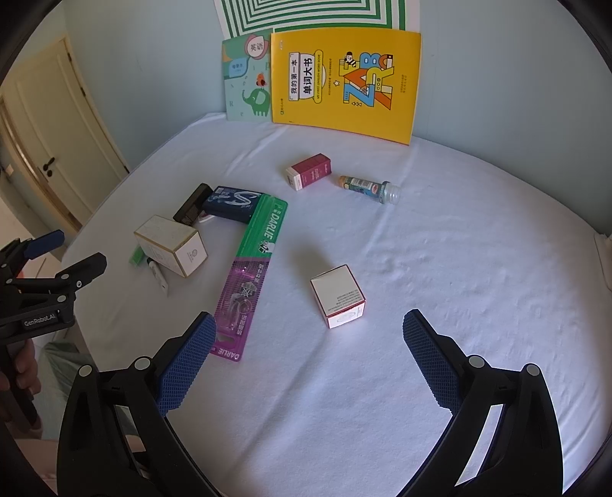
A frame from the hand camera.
Question: Can you tell how far the spot at (264, 294) is from the camera (centimeters)?
Answer: That's 26.1 centimetres.

Question: Checking: how far is the spot at (438, 257) from my camera right now (centimeters)?
Answer: About 25.7 centimetres.

Question: What is the distance between the camera and the spot at (298, 361) (centimeters)?
Answer: Depth: 21.5 centimetres.

Question: distance camera the spot at (201, 265)
I need it in centimeters.
Answer: I'd estimate 29.5 centimetres.

Question: If I'm looking through this camera, how far away is the spot at (115, 255) (centimeters)?
Answer: Estimated at 33.6 centimetres.

Question: ok so the spot at (159, 398) and the spot at (440, 77), which one is further away from the camera in this shot
Answer: The spot at (440, 77) is more distant.

Question: Work out how far the spot at (115, 255) is from the spot at (438, 257). I need it in centimeters.
Answer: I get 53.6 centimetres.

